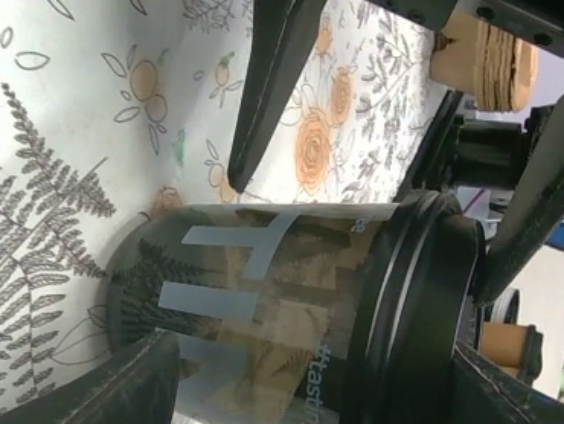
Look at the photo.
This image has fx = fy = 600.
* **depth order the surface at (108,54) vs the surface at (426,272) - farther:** the surface at (108,54)
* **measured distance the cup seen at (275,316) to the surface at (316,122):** 0.174 metres
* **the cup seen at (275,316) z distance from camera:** 0.144 metres
